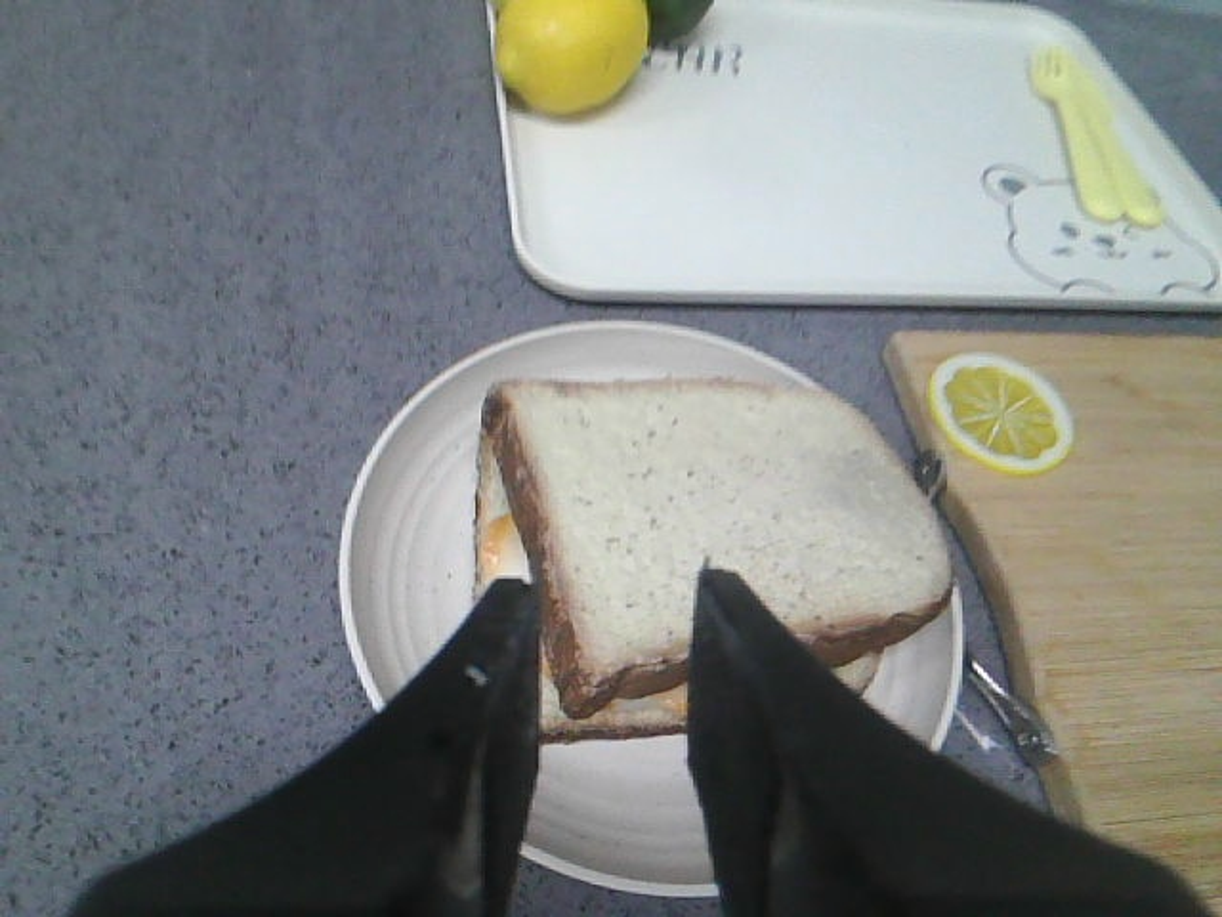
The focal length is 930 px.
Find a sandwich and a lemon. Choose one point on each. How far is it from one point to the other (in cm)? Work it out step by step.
Sandwich: pixel (617, 488), depth ~ 28.1 cm
Lemon: pixel (1003, 415), depth ~ 37.2 cm
Gap across the image ~ 15.4 cm
Depth gap = 37.2 - 28.1 = 9.1 cm
Total distance = sqrt(gap across the image**2 + depth gap**2) = sqrt(15.4**2 + 9.1**2) = 17.9 cm
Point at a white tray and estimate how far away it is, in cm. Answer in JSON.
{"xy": [829, 151], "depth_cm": 48.9}
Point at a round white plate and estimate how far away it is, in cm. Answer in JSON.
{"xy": [613, 822], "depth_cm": 27.1}
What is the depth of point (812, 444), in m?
0.324
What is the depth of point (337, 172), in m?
0.419
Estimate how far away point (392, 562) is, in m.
0.300
